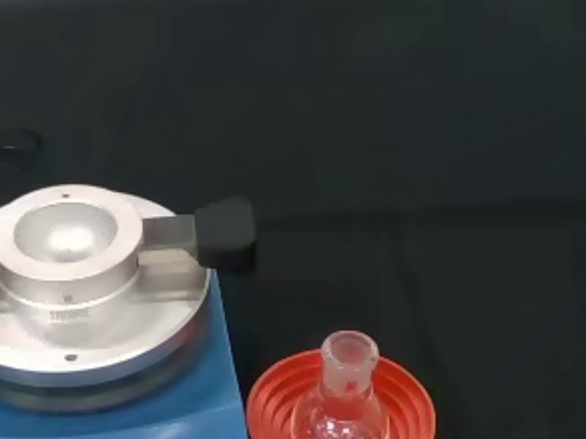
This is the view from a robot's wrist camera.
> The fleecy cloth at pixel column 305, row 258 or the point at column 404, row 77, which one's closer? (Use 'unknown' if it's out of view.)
unknown
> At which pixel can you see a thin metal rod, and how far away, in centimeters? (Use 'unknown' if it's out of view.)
unknown
